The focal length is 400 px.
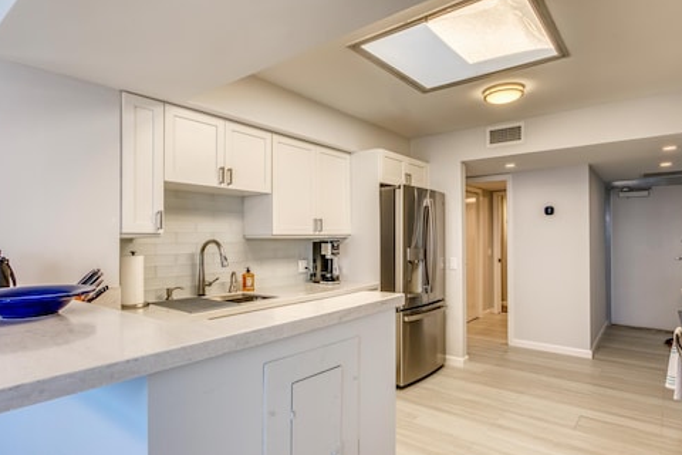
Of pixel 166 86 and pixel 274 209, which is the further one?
pixel 274 209

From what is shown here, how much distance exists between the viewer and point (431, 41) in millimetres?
2537

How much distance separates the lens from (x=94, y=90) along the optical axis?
209 centimetres

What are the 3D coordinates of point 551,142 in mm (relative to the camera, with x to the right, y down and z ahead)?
(1999, -802, 3861)

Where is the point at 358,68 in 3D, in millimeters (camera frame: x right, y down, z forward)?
(120, -1113, 2813)

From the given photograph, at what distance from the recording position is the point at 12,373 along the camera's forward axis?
707mm

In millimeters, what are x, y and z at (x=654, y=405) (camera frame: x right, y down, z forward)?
(2556, 1460, 3334)

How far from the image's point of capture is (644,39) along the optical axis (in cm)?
247

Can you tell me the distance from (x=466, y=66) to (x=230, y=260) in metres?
2.32

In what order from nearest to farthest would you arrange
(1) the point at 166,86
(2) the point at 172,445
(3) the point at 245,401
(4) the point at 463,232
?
(2) the point at 172,445 → (3) the point at 245,401 → (1) the point at 166,86 → (4) the point at 463,232

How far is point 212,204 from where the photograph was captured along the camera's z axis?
3138 millimetres

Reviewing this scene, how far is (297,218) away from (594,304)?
153 inches

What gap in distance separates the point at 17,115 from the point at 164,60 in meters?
0.73

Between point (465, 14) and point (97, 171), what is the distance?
216 cm

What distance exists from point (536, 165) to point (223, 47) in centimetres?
413

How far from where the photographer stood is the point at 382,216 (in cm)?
386

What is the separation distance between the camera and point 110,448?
3.15 feet

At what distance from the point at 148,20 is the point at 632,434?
3.84 metres

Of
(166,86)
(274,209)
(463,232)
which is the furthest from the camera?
(463,232)

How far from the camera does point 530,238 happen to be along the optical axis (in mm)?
5182

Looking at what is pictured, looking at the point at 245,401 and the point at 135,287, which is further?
the point at 135,287

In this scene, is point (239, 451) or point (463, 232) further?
point (463, 232)

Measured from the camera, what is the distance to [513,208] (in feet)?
17.5
